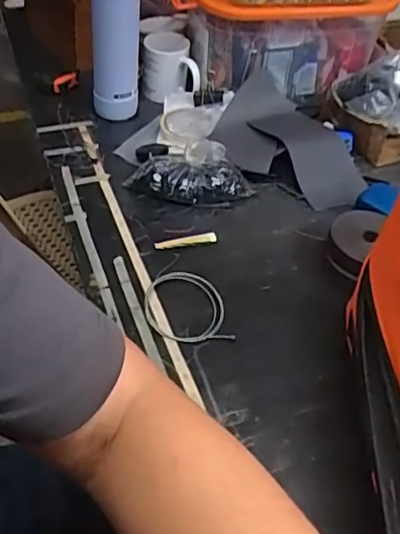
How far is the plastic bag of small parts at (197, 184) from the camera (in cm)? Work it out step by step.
Edge pixels: (128, 177), (255, 193)
Real size ~ 18.4 cm
Size in the image = sqrt((255 - 128)**2 + (193 - 177)**2) = 128 px
Focal length ~ 560 px
Distance from the camera = focal length * real size / size in the image = 560 * 18.4 / 128 = 80.5 cm
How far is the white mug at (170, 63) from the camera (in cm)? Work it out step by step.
Edge pixels: (162, 30), (162, 104)
Real size ~ 12.8 cm
Size in the image = 104 - 30 = 74 px
Distance from the camera = focal length * real size / size in the image = 560 * 12.8 / 74 = 96.9 cm
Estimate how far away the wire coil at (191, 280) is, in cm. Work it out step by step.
Edge pixels: (144, 308), (224, 308)
Real size ~ 9.4 cm
Size in the image = 224 - 144 = 80 px
Distance from the camera = focal length * real size / size in the image = 560 * 9.4 / 80 = 65.8 cm
